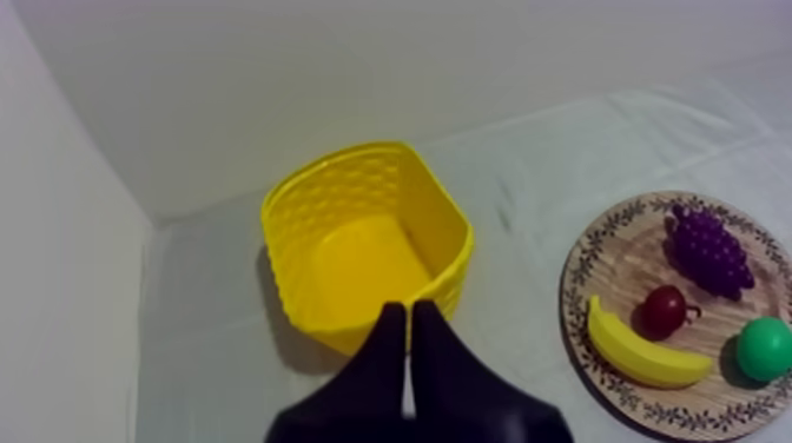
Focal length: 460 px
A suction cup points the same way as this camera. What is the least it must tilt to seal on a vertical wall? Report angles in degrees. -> 48
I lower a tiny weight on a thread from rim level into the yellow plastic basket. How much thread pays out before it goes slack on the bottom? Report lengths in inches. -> 4.4
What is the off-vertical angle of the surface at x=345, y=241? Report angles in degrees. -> 84
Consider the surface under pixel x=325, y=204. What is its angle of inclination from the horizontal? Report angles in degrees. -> 83
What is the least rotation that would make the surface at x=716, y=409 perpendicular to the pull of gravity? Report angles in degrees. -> 8
